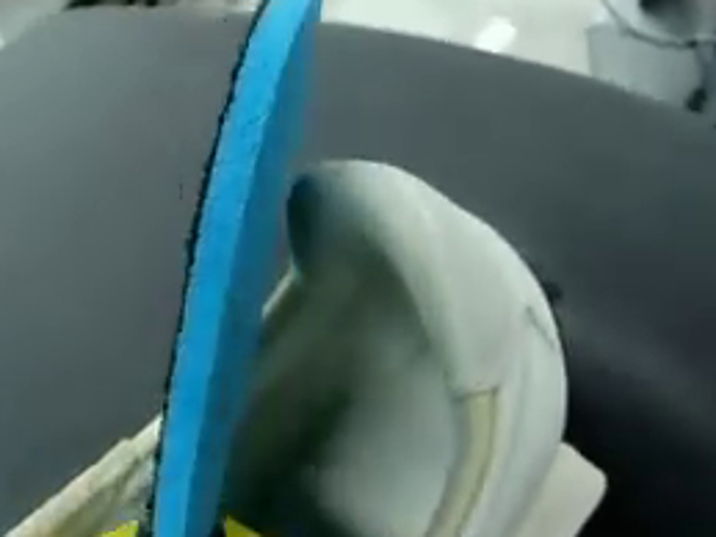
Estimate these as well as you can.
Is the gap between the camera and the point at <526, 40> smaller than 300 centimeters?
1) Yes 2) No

1)

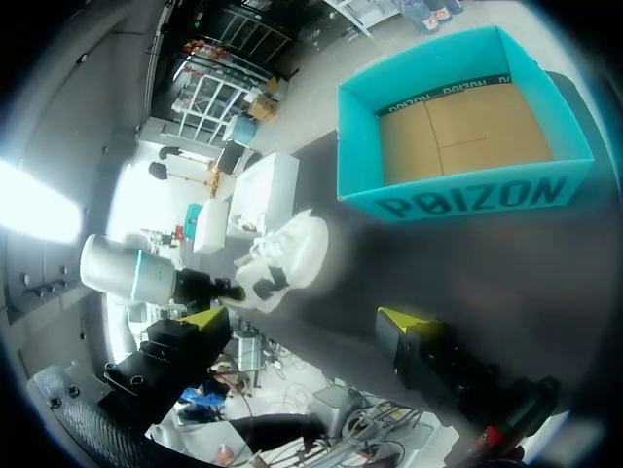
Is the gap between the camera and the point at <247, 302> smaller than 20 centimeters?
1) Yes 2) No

2)

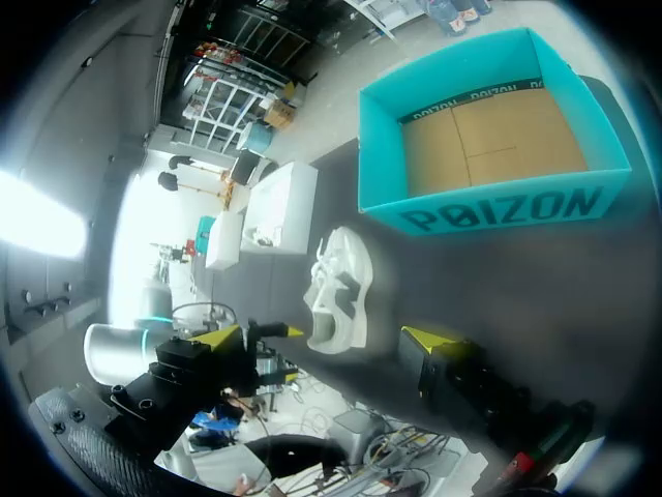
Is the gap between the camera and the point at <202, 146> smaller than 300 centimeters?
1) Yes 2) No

2)

